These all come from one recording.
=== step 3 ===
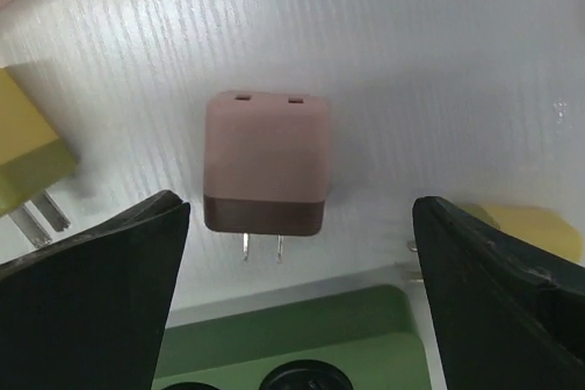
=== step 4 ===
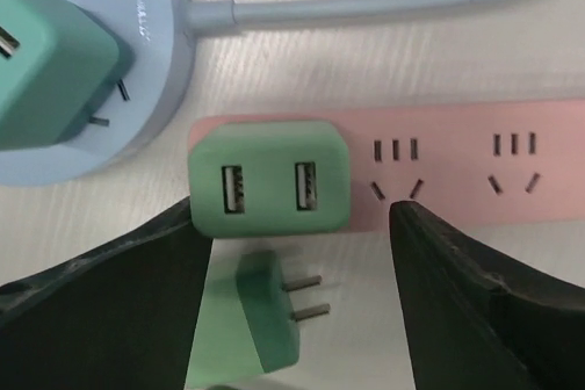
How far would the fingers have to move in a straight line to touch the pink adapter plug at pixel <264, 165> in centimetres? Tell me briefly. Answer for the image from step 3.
Close to 1.7 cm.
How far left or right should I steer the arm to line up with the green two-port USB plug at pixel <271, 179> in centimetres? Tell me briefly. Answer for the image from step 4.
0.6 cm left to line up with the green two-port USB plug at pixel <271, 179>.
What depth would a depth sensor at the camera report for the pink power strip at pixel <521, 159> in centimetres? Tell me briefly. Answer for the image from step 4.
Somewhere near 16.0 cm.
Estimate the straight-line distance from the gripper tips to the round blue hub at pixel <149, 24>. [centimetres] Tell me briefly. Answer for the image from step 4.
It measures 7.7 cm.
